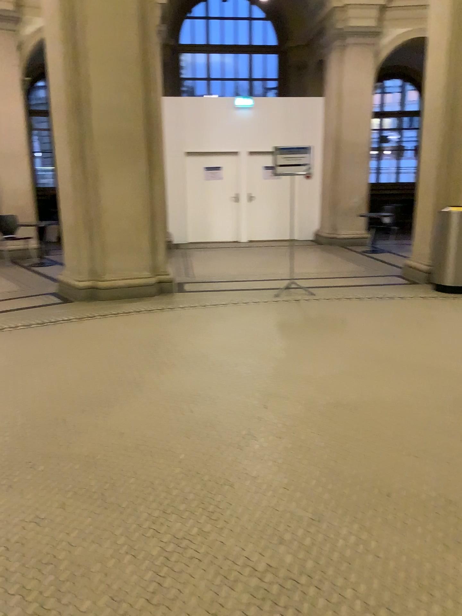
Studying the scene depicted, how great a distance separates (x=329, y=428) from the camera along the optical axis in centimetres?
286

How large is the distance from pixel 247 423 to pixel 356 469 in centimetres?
70

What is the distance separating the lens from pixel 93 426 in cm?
290

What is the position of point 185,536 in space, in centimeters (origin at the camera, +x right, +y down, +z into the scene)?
(-18, 92, 200)

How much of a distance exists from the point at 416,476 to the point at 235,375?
154 centimetres

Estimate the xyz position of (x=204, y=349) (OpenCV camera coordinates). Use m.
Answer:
(-0.21, 0.39, 4.21)

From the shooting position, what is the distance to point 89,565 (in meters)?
1.85

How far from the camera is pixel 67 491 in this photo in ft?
7.52

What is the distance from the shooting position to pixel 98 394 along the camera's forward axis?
10.9 ft

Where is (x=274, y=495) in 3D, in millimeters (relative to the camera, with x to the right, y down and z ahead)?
(196, 859, 2258)

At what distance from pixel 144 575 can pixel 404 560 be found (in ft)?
3.08

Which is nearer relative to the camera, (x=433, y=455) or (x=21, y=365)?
(x=433, y=455)

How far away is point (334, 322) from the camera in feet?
15.9

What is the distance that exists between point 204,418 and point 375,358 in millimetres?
1598

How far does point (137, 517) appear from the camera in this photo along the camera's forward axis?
2.11 meters

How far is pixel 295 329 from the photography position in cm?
464

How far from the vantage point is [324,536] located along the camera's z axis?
1994 mm

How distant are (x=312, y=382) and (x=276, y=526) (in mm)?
1521

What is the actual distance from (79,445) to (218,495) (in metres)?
0.86
